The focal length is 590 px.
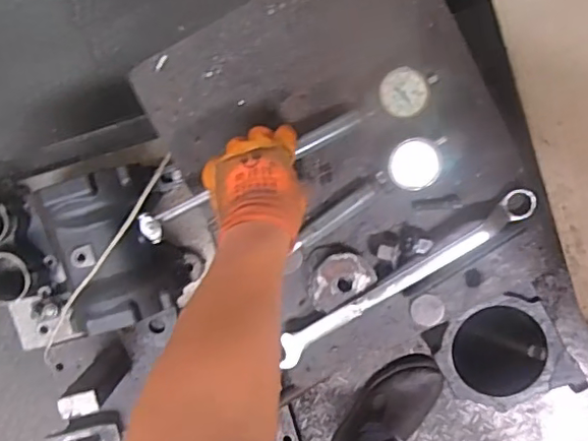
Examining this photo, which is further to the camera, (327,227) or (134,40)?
(134,40)

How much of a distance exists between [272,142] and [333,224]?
0.130 metres

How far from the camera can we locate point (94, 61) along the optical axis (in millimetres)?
1288

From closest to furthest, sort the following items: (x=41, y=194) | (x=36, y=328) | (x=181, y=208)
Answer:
(x=181, y=208)
(x=41, y=194)
(x=36, y=328)

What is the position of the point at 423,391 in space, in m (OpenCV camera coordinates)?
(0.232, 0.306, 1.055)

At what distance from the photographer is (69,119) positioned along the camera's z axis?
134.6 centimetres

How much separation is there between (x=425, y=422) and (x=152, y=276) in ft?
1.896

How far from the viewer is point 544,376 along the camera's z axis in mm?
837

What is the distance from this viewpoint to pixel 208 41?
654 mm

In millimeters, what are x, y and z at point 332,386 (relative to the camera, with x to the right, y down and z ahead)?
(71, 310, 1101)

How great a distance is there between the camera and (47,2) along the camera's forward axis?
1.267 m

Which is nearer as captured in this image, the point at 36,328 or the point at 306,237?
the point at 306,237

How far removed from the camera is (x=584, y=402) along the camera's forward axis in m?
1.078

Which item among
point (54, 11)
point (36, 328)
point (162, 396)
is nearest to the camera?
point (162, 396)

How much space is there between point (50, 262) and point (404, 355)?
2.161 feet

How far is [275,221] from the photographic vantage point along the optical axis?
0.531m

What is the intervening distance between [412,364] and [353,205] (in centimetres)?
52.6

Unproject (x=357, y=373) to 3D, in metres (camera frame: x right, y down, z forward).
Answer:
(0.119, 0.286, 1.101)

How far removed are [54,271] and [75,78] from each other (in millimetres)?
485

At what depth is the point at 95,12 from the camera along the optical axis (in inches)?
49.44

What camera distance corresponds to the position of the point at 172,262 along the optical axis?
98.2 cm

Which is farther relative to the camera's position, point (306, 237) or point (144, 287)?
point (144, 287)

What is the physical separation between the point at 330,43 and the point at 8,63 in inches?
39.96
